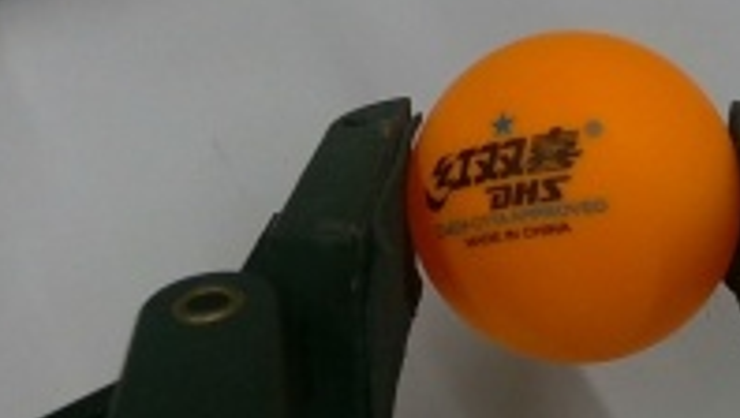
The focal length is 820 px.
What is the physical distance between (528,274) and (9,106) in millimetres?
121

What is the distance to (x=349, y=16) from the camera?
164 millimetres

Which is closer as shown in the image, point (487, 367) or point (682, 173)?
point (682, 173)

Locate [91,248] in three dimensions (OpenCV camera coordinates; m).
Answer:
(-0.046, 0.006, 0.148)

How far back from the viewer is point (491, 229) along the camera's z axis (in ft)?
0.229

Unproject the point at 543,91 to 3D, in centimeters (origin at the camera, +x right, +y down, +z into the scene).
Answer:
(1.5, -1.0, 7.0)

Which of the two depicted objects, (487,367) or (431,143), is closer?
(431,143)

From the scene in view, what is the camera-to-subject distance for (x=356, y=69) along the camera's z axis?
16.0 cm

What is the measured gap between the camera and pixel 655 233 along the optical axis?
6.7 centimetres

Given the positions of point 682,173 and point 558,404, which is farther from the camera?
point 558,404

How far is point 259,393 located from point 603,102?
3.6cm

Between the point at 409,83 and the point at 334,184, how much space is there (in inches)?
3.25

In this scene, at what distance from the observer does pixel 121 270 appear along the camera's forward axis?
0.146 m

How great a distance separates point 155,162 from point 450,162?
0.304 ft

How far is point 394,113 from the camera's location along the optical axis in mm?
94

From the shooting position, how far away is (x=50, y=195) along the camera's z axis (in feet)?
0.498

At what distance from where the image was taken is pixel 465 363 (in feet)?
0.453

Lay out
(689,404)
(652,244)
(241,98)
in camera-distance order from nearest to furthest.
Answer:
(652,244) → (689,404) → (241,98)

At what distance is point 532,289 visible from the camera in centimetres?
7.0

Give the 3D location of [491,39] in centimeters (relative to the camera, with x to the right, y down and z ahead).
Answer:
(2.5, -3.5, 16.1)

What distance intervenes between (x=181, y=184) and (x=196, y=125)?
12 mm

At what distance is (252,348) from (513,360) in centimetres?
8.2

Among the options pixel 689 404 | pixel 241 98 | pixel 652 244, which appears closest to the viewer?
pixel 652 244
